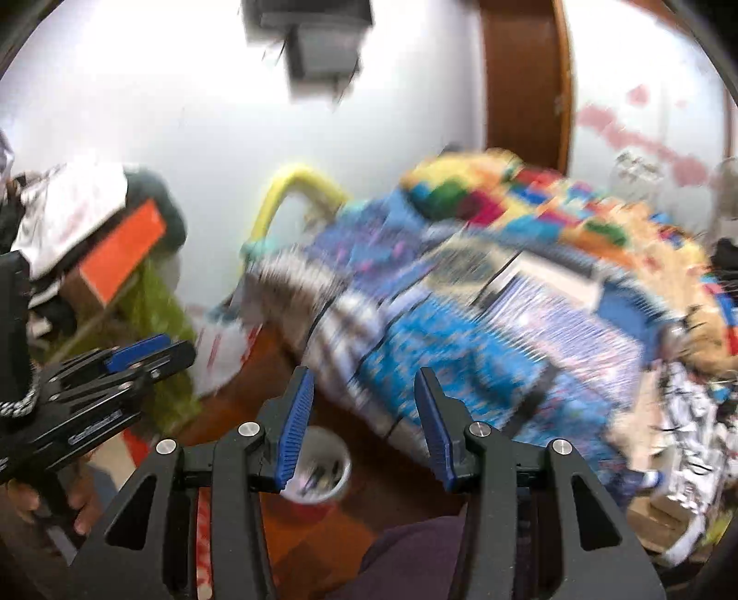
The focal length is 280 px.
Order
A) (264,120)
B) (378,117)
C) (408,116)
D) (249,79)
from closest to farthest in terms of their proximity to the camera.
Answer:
(249,79) → (264,120) → (378,117) → (408,116)

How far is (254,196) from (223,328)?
0.588m

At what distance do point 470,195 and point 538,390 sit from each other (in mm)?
664

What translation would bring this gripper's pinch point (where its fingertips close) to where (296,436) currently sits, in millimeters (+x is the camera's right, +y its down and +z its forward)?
(-22, 7, -42)

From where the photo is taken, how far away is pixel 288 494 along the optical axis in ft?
1.646

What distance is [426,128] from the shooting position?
1.795 meters

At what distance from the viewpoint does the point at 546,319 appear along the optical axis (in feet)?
1.404

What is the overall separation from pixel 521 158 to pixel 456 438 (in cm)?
309.0

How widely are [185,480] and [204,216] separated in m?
1.162

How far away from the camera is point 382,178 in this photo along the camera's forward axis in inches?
66.33

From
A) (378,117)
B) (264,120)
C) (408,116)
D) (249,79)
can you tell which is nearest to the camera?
(249,79)

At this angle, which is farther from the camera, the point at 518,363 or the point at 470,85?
the point at 470,85

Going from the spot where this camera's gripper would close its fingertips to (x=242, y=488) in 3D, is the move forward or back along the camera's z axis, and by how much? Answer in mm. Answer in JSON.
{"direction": "back", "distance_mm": 75}

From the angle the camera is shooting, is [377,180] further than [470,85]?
No

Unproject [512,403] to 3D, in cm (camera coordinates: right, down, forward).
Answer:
(22.4, 14.5, 36.1)

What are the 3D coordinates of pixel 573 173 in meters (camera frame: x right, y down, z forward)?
(1.604, -0.996, 1.524)

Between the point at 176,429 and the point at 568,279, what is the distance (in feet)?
4.038

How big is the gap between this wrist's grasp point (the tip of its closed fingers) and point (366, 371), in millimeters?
350

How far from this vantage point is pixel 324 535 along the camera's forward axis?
55.8 cm

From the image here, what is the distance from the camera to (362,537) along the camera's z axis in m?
0.551

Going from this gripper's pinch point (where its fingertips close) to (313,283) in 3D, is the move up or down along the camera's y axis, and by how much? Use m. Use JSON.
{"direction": "up", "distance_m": 0.078}

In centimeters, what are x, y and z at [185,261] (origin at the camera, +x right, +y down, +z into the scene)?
(-71.2, -17.8, 99.2)

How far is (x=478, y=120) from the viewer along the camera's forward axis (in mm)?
2310

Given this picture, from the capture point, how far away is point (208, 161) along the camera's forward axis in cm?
89.4

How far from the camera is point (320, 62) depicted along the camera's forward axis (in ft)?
3.023

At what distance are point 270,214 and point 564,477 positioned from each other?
1.297 metres

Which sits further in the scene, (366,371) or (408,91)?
(408,91)
